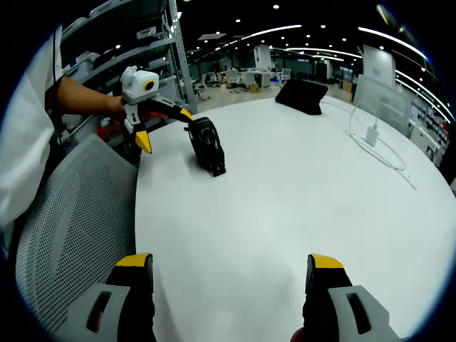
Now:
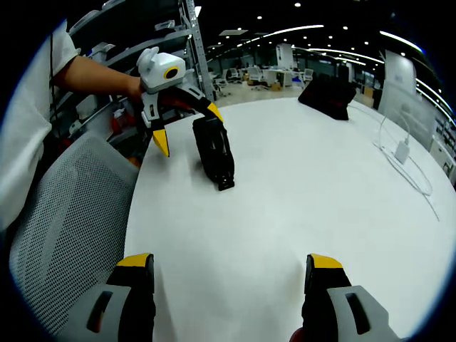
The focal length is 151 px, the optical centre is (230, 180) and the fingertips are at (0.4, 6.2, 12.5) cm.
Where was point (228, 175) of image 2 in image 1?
[221, 164]
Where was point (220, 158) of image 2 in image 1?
[212, 151]
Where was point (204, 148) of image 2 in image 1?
[200, 143]
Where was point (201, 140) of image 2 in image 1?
[198, 137]
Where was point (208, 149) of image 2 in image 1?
[203, 144]
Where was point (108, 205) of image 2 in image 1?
[113, 203]
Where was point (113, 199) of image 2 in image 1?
[117, 197]
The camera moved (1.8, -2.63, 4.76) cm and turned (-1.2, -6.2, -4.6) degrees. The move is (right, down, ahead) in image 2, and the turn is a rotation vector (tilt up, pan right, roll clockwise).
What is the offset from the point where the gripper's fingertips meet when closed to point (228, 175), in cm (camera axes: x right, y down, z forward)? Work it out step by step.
Match in image 1: (221, 164)
Lens distortion: small
Corrected for the turn = (221, 164) rotated by (1.2, 6.2, 4.6) degrees = (239, 161)
Parallax in y = 161 - 175 = -14 px
Pixels from centre = 161 - 180 = -19 px
Depth = (focal length * move down - pixels from centre * move ahead) / parallax = (151 * (-2.63) - (-19) * 4.76) / (-14) = (-397.13 - (-90.44)) / (-14) = -306.69 / (-14) = 21.9 cm
Right of the camera = (x - centre x) * depth / focal length = (228 - 230) * 21.9 / 151 = -0.3 cm
Down from the camera = (y - centre y) * depth / focal length = (175 - 180) * 21.9 / 151 = -0.7 cm
From the fingertips = (right, down, depth) - fingertips = (-0.3, -0.7, 21.9) - (0.4, 6.2, 12.5) = (-0.7, -6.9, 9.4) cm
Is that point where the fingertips would close? no
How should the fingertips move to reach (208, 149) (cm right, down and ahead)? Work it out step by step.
Match in image 1: (203, 144)
Lens distortion: small
Corrected for the turn = (203, 144) rotated by (1.2, 6.2, 4.6) degrees = (223, 140)
Parallax in x = 223 - 208 = 15 px
Pixels from centre = 223 - 230 = -7 px
Depth = (focal length * move right - pixels from centre * move ahead) / parallax = (151 * 1.8 - (-7) * 4.76) / 15 = (271.8 - (-33.32)) / 15 = 305.12 / 15 = 20.3 cm
Right of the camera = (x - centre x) * depth / focal length = (208 - 230) * 20.3 / 151 = -3.0 cm
Down from the camera = (y - centre y) * depth / focal length = (149 - 180) * 20.3 / 151 = -4.2 cm
From the fingertips = (right, down, depth) - fingertips = (-3.0, -4.2, 20.3) - (0.4, 6.2, 12.5) = (-3.4, -10.4, 7.8) cm
Is that point where the fingertips would close? no
